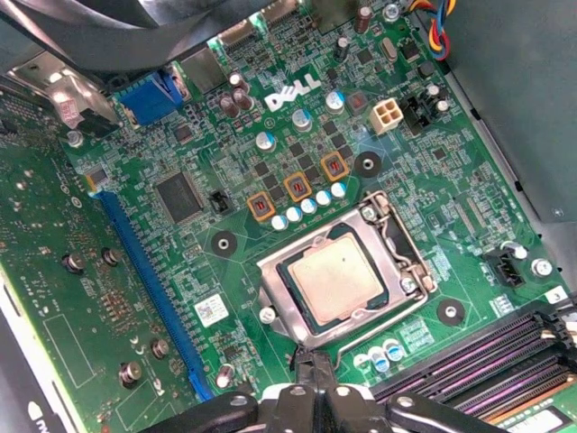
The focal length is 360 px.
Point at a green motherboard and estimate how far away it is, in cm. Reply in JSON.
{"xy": [95, 319], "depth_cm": 11.7}
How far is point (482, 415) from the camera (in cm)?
14.8
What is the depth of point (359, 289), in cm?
15.5
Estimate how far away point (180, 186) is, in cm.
16.6
